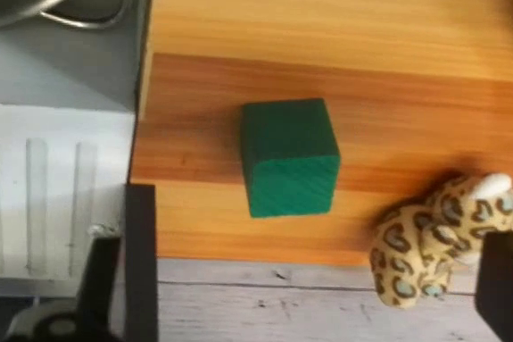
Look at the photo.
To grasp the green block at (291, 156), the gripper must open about 3.2 centimetres.
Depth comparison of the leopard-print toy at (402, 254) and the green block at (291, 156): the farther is the leopard-print toy.
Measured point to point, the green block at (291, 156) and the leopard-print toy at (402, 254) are 7.7 centimetres apart.
